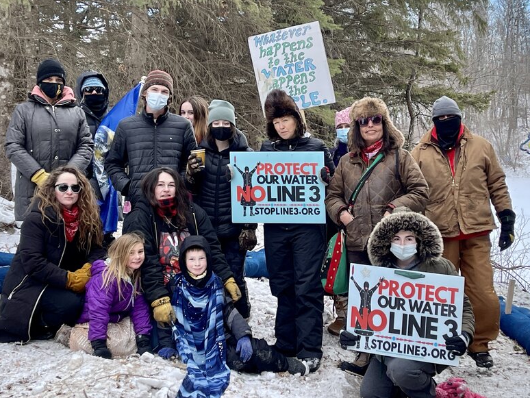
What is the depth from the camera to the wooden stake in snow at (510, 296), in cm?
576.2
